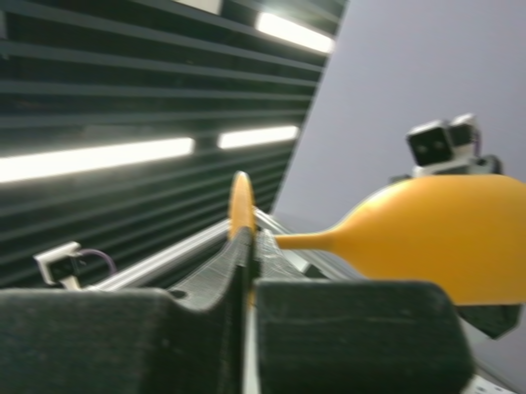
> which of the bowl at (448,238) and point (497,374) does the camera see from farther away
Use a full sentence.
Between point (497,374) and the bowl at (448,238), the one that lies farther from the camera is point (497,374).
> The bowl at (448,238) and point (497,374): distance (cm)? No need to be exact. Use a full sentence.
The 3D distance between the bowl at (448,238) and point (497,374) comes to 74 cm.
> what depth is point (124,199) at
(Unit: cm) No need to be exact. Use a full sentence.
The depth at point (124,199) is 213 cm.
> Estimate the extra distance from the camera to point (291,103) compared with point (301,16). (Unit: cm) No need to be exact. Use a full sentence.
The camera's distance to point (291,103) is greater than its distance to point (301,16) by 67 cm.
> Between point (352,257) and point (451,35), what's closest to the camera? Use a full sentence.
Comparing point (352,257) with point (451,35), the nearer to the camera is point (352,257).
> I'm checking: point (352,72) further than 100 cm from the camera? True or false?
False.
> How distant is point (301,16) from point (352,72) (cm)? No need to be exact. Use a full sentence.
The Euclidean distance from point (352,72) to point (301,16) measures 211 cm.
